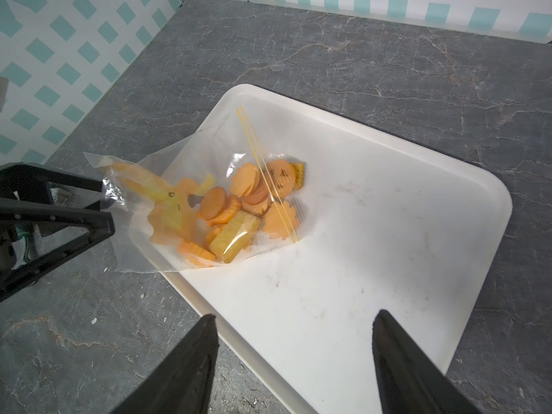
Operator: I want to know how far point (301, 274) is from the camera.
A. 4.8 inches
B. 6.9 inches
C. 9.9 inches
D. 14.2 inches
Robot: C.
Operator: Quick sanity check: point (96, 347) more than 20 inches out from the camera?
A. No
B. Yes
Robot: A.
Operator: What distance is point (230, 150) from the camera at?
A. 13.5 inches
B. 26.3 inches
C. 51.3 inches
Robot: A.
